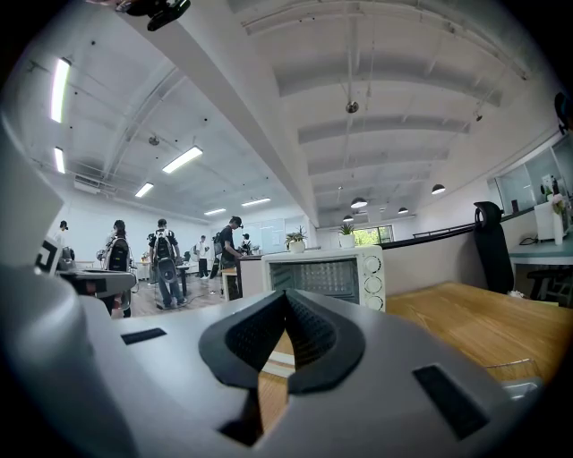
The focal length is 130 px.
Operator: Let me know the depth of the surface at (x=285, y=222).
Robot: 533.8 centimeters.
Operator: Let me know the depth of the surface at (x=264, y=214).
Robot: 563.1 centimeters.
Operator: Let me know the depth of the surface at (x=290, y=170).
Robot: 206.9 centimeters.
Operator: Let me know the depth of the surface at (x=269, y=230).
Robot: 542.1 centimeters.
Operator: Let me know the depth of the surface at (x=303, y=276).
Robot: 65.3 centimeters.
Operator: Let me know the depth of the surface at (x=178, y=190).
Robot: 426.8 centimeters.
